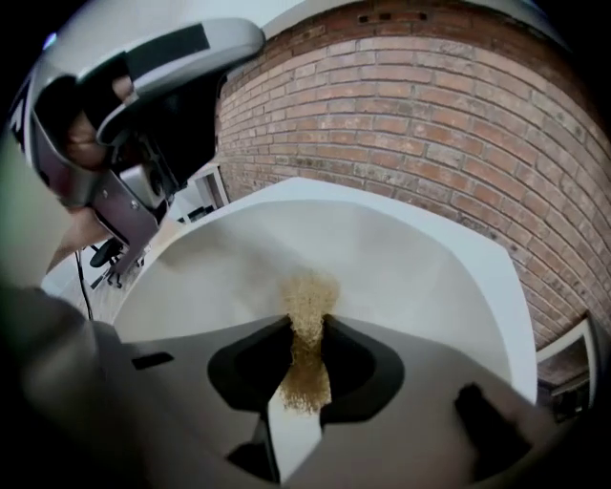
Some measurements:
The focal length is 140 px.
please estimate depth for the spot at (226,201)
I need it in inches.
~66.0 in
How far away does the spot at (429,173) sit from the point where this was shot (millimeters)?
~369 mm
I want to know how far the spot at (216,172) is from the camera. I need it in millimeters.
~1377 mm
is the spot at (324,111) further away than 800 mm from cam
no
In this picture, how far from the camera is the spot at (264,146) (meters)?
~0.792 m
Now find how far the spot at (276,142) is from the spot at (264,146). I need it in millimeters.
~120 mm
